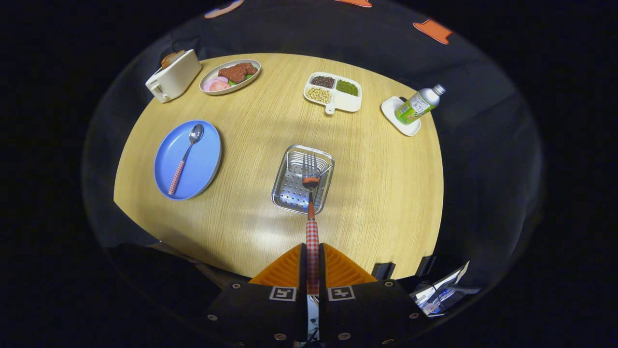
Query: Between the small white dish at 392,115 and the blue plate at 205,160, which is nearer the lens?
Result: The blue plate is closest.
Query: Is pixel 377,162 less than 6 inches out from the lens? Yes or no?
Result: No.
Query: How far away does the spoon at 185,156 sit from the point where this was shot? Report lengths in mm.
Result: The camera is 274 millimeters from the spoon at 185,156.
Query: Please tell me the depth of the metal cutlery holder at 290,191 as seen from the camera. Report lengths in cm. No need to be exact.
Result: I'd estimate 29 centimeters.
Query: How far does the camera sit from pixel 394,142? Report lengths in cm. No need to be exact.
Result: Looks like 35 centimeters.
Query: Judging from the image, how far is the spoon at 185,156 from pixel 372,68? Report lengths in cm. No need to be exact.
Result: Around 74 centimeters.
